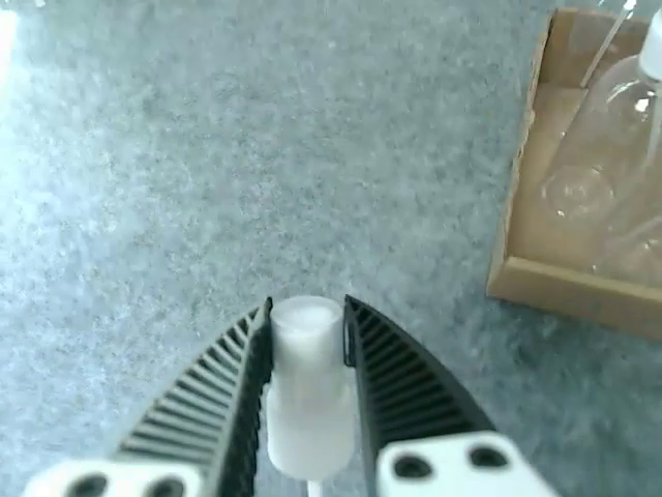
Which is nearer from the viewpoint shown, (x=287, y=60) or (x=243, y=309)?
(x=243, y=309)

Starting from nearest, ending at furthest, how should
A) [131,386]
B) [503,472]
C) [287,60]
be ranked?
[503,472], [131,386], [287,60]

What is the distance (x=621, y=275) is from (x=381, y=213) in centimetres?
14.3

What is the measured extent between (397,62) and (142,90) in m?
0.21

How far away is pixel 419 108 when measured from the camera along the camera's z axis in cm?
35.4

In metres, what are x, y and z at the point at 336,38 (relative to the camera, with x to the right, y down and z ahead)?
(0.006, -0.172, 0.381)

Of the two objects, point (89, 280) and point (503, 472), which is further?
point (89, 280)

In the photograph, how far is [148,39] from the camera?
40.6 cm

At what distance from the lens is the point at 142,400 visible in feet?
0.93

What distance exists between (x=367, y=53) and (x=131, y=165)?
0.666ft

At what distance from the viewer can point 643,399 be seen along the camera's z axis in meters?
0.24

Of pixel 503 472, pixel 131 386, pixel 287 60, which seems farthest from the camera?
pixel 287 60

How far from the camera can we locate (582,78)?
0.32 meters

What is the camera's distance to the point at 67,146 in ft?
1.20

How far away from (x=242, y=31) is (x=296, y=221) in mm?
191

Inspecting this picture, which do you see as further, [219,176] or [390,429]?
[219,176]

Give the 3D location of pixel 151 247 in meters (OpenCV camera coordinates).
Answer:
(-0.123, -0.002, 0.324)

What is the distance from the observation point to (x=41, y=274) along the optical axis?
327mm

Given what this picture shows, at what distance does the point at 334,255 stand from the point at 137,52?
0.858 feet

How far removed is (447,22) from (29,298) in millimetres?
374

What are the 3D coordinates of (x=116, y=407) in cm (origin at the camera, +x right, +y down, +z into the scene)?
(-12.9, 9.5, 28.4)

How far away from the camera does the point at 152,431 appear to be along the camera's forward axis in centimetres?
8.7

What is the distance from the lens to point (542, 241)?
0.28 m
